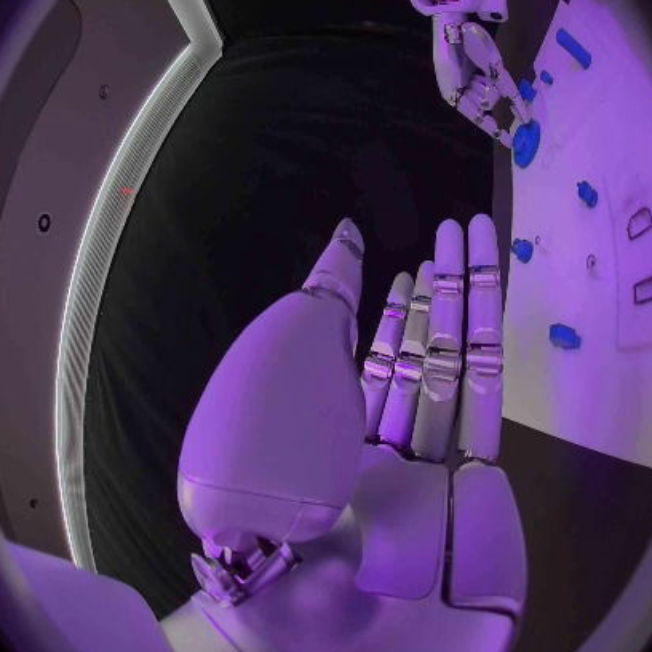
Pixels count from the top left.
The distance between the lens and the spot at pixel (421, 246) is 0.587 m.
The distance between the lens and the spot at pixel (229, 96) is 0.850 m.
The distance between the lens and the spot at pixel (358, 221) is 0.632 m.
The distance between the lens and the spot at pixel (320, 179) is 0.671 m.
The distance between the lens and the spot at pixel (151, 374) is 0.713 m.
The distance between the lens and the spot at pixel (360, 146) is 0.658 m.
